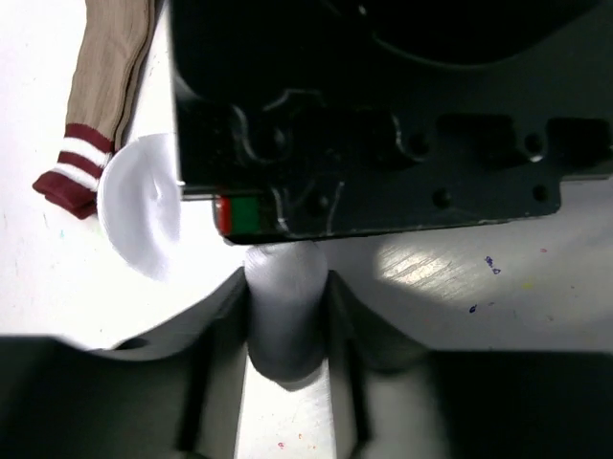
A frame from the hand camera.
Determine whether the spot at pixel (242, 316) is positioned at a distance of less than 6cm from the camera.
no
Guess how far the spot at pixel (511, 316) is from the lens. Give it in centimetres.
11.8cm
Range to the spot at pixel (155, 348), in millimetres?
70mm
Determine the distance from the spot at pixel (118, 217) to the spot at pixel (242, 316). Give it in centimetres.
10.7cm
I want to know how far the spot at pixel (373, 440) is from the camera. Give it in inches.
2.5in
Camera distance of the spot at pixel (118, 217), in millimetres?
190mm
